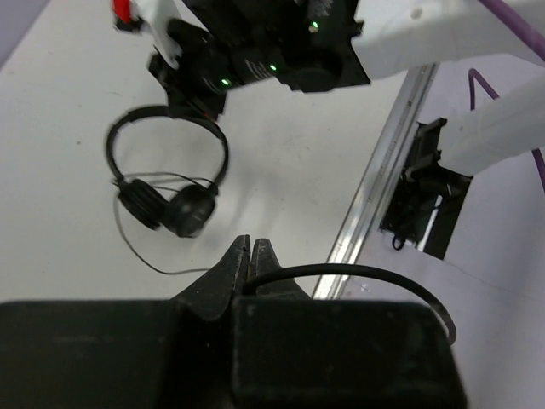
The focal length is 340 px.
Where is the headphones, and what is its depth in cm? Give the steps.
Pixel: (184, 215)
Edge pixels: (143, 224), (182, 106)
Apparent size = √((182 − 143)² + (224 − 106)²) = 124 px
Actual size ≈ 16.1 cm
Depth = focal length × actual size ÷ apparent size = 340 × 16.1 ÷ 124 = 44.1 cm
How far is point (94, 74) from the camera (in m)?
0.621
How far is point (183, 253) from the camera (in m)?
0.549
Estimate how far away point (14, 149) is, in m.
0.594
